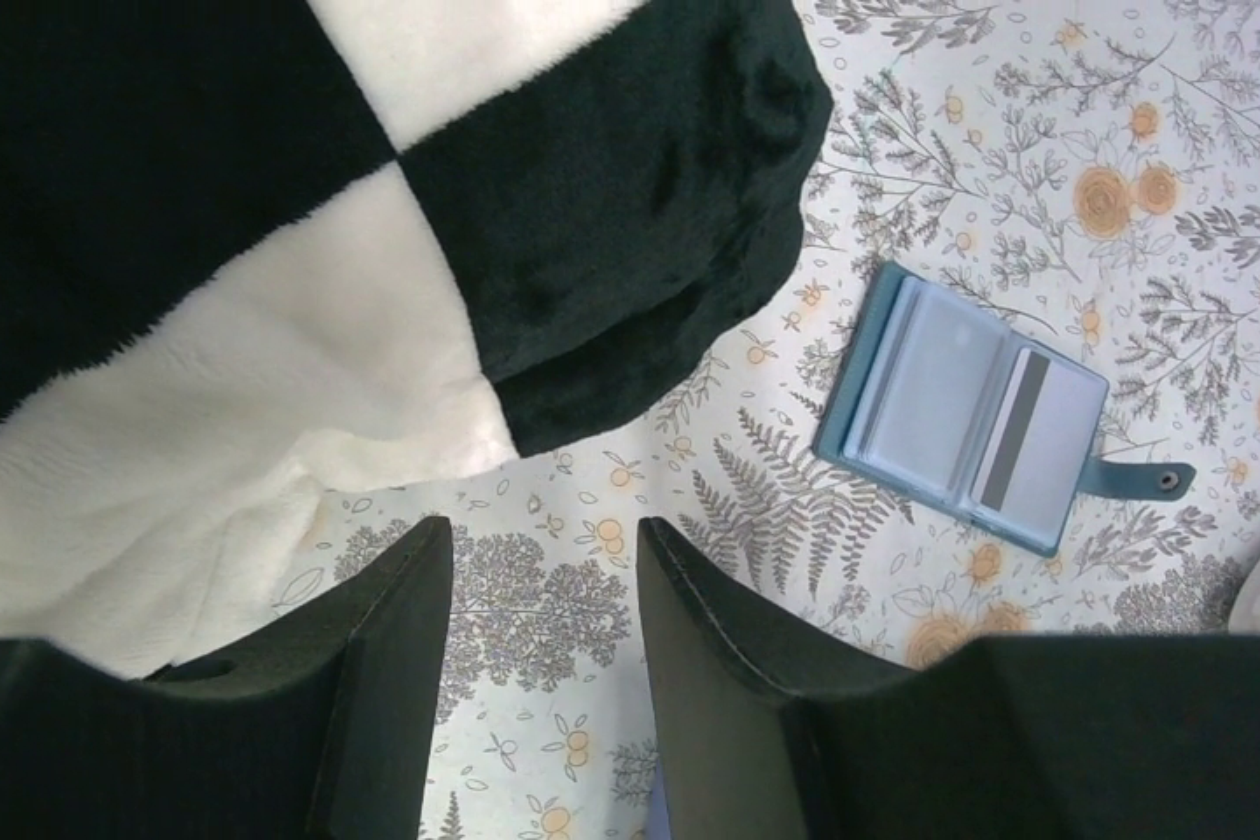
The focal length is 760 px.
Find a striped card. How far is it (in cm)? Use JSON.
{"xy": [1038, 440], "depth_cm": 39.0}
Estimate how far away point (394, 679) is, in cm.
9.0
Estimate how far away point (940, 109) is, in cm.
38.2
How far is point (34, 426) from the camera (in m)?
0.125
